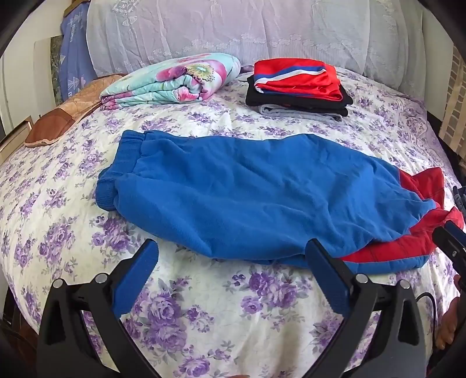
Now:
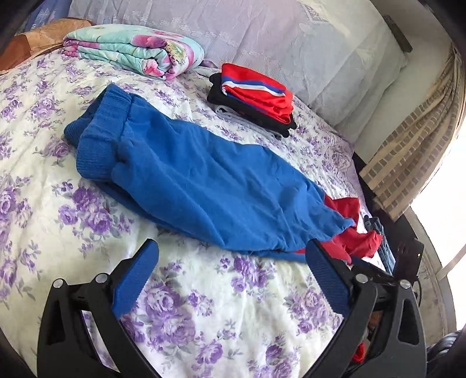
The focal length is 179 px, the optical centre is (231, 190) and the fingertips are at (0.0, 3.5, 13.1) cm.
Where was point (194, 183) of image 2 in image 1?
[206, 198]
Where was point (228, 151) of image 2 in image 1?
[260, 152]
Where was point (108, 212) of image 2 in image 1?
[127, 234]
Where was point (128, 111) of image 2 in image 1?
[139, 149]
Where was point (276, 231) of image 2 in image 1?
[311, 234]
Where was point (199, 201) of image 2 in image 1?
[195, 216]
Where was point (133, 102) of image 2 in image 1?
[144, 139]
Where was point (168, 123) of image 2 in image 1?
[177, 146]
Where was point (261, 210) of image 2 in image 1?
[292, 211]
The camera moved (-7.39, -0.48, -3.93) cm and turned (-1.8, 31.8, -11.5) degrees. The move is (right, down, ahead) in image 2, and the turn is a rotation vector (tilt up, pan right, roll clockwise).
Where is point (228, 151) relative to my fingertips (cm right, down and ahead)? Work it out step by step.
Same point in image 1: (260, 152)
Lens distortion: small
Without the rotation = (260, 152) rotated by (1.8, -31.8, 11.5) degrees = (166, 140)
Parallax in x = 166 − 228 = -62 px
Pixels from centre = 166 − 231 = -65 px
Depth = (focal length × move right − pixels from centre × move ahead) ÷ parallax = (179 × (-7.39) − (-65) × (-3.93)) ÷ (-62) = (-1322.81 − 255.45) ÷ (-62) = -1578.26 ÷ (-62) = 25.5 cm
Right of the camera ≈ -0.3 cm
Down from the camera ≈ -5.7 cm
Offset = (right, down, depth) − fingertips = (-0.3, -5.7, 25.5) − (0.0, 3.5, 13.1) = (-0.3, -9.2, 12.4) cm
If I closed now, would that point be between the fingertips? no
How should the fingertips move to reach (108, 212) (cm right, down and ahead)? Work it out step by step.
Same point in image 1: (127, 234)
Lens distortion: large, but it has little effect on this depth
Without the rotation = (127, 234) rotated by (1.8, -31.8, 11.5) degrees = (-119, 207)
Parallax in x = -119 − 108 = -227 px
Pixels from centre = -119 − 231 = -350 px
Depth = (focal length × move right − pixels from centre × move ahead) ÷ parallax = (179 × (-7.39) − (-350) × (-3.93)) ÷ (-227) = (-1322.81 − 1375.5) ÷ (-227) = -2698.31 ÷ (-227) = 11.9 cm
Right of the camera ≈ -9.9 cm
Down from the camera ≈ 1.7 cm
Offset = (right, down, depth) − fingertips = (-9.9, 1.7, 11.9) − (0.0, 3.5, 13.1) = (-9.9, -1.8, -1.2) cm
If I closed now, would that point be between the fingertips? no
